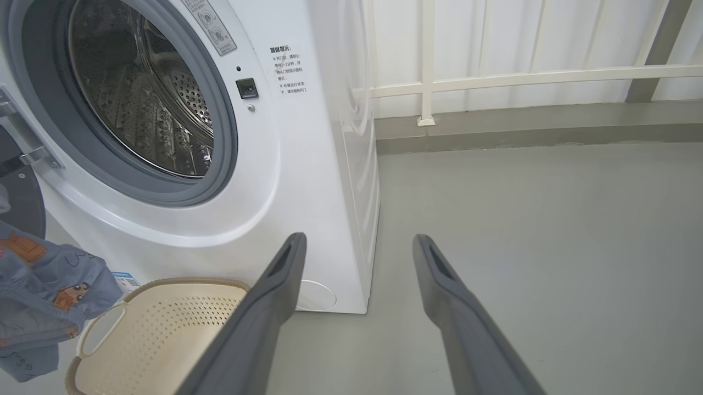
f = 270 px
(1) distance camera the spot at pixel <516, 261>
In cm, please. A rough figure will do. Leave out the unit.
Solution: 57
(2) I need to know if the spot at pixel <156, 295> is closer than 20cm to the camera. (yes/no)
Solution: No
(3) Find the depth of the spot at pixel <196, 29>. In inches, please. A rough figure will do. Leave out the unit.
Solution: 11
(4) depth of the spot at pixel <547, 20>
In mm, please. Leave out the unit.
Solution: 844
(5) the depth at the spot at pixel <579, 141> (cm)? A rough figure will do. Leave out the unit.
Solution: 89
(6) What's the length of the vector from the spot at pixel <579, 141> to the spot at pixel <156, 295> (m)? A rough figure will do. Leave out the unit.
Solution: 1.28
